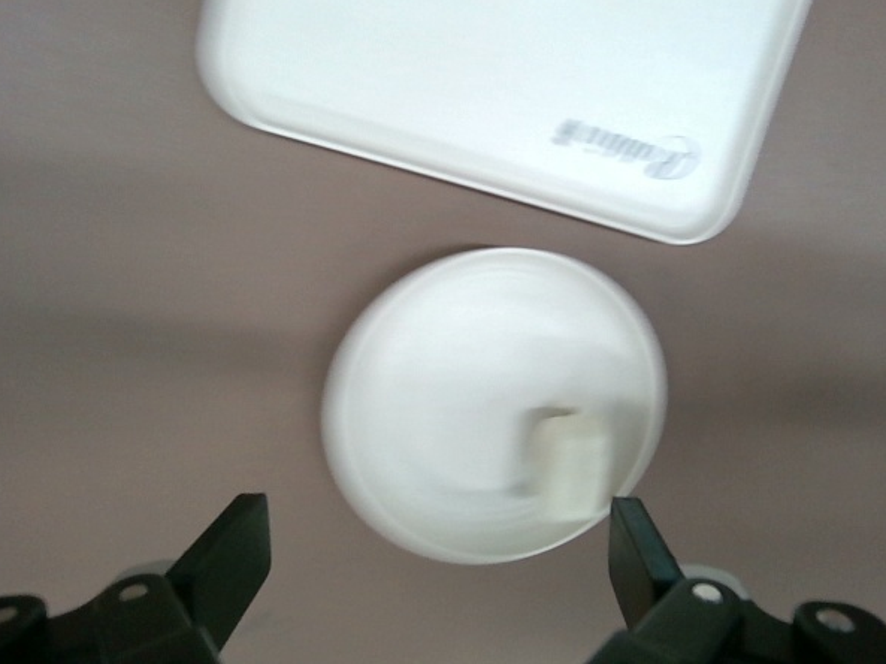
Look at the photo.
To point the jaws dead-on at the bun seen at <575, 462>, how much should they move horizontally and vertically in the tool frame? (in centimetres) You'd move 7.1 cm to the right and 4.7 cm down.
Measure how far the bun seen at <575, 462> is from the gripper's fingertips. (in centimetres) That's about 20.5 cm.
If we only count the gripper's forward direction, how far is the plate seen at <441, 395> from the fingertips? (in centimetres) Estimated 19.1 cm.
